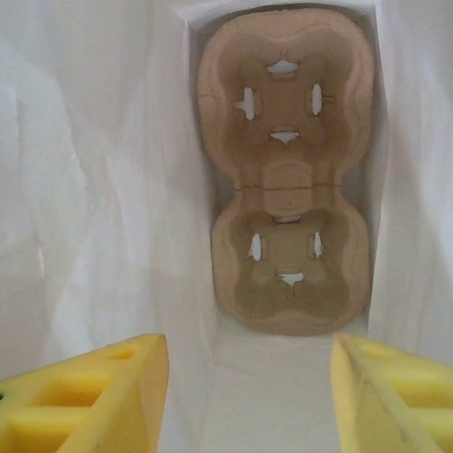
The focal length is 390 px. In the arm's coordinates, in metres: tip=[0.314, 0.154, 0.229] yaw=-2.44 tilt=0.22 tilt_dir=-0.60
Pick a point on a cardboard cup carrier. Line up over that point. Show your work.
Cardboard cup carrier: pixel (286, 169)
Spot straight below the gripper: (264, 200)
Error right in the image ≈ 0.014 m
Error up in the image ≈ 0.021 m
Image right, in the arm's axes = (cos(yaw), sin(yaw)) = (cos(-2.44), sin(-2.44)) = (-0.764, -0.645)
Image up, in the arm's axes = (-sin(yaw), cos(yaw)) = (0.645, -0.764)
Move = error right × image right + error up × image up = 0.014 × (-0.764, -0.645) + 0.021 × (0.645, -0.764) = (0.003, -0.025) m
Goal = tip + move = (0.314, 0.154) + (0.003, -0.025) = (0.317, 0.129) m
Distance to move = √(0.003² + (-0.025)²) = 0.025 m
Lined up to begin with (within 0.02 m)? 0.025 ≥ 0.02, so no
